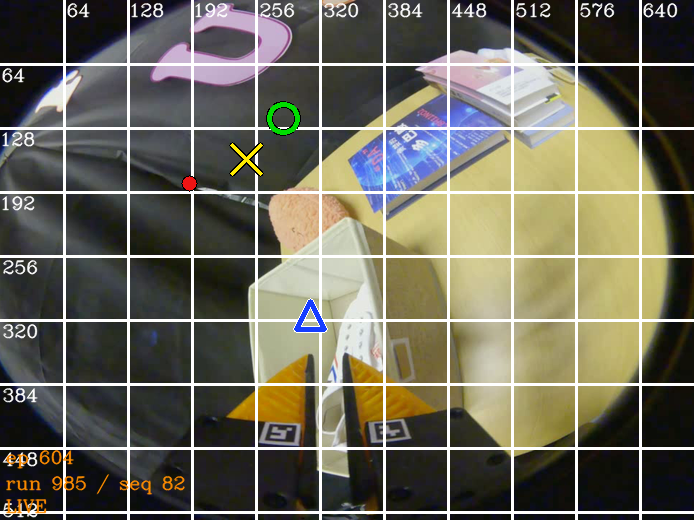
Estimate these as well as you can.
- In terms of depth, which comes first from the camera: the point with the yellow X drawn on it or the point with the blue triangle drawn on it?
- The point with the blue triangle drawn on it
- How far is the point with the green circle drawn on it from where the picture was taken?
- Around 51.2 centimetres
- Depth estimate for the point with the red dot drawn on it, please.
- Around 57.3 centimetres
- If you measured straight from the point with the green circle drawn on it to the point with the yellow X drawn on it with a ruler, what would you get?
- Around 17.8 centimetres
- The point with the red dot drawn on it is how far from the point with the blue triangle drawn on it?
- Around 60.5 centimetres
